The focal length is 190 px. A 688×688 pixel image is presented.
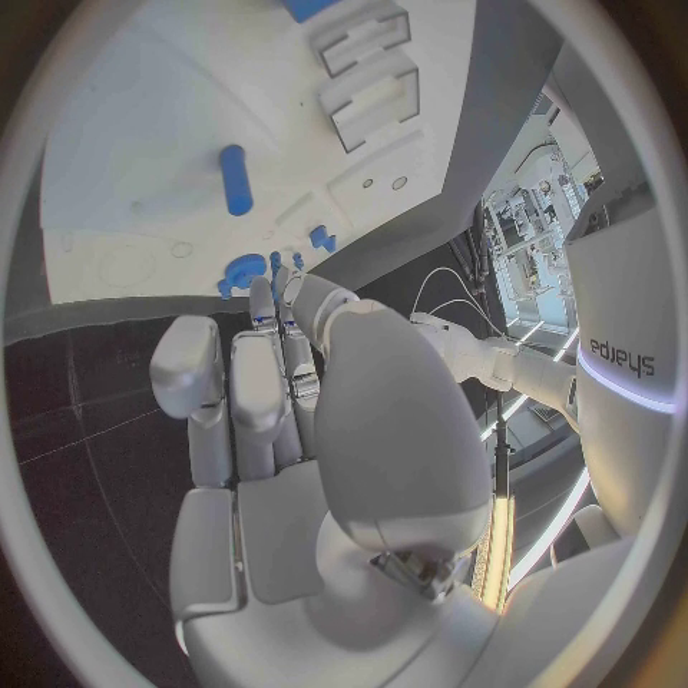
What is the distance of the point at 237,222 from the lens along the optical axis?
173 millimetres

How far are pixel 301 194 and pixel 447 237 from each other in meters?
0.600

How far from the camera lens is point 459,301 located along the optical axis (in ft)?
2.218

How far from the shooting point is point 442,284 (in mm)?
683

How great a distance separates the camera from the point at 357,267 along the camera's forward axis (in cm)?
50.0

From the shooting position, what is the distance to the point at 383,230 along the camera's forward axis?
347mm

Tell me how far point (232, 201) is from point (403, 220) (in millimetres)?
333

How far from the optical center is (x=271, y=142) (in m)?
0.112

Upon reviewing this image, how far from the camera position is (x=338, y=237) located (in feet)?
0.975

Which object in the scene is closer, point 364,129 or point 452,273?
point 364,129

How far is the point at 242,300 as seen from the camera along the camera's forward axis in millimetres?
363

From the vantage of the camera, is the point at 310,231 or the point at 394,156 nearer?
the point at 394,156

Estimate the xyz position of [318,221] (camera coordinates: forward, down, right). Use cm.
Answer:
(23.5, -12.8, -2.4)

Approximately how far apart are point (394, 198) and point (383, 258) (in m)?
0.282

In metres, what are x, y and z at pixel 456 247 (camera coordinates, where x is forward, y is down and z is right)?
(0.640, -0.302, 0.468)

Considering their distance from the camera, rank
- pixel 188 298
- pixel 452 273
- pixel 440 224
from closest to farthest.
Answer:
pixel 188 298 → pixel 440 224 → pixel 452 273

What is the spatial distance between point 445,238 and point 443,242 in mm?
49

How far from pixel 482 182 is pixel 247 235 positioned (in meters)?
0.441

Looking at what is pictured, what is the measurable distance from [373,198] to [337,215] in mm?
52

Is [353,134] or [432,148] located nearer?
[353,134]

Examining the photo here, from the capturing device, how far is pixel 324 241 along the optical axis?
0.822ft

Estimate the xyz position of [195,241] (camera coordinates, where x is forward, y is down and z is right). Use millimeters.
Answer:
(160, -85, -148)

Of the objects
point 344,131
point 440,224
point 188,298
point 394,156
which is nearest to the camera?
point 344,131
